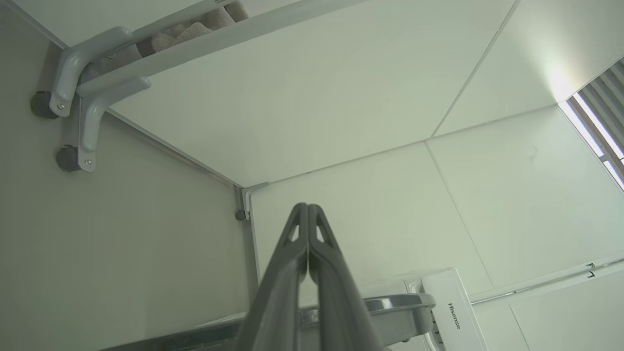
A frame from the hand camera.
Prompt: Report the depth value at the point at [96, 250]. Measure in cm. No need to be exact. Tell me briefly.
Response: It's about 53 cm away.

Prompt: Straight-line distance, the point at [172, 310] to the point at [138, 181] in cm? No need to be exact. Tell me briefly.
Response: It's about 41 cm.

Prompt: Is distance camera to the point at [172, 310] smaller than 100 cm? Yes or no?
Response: yes

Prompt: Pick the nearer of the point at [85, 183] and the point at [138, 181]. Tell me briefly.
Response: The point at [85, 183], it seems.

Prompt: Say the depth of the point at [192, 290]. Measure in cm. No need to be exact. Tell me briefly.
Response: Roughly 80 cm from the viewpoint.

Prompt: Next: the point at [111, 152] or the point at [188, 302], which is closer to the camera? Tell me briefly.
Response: The point at [111, 152] is the nearer one.

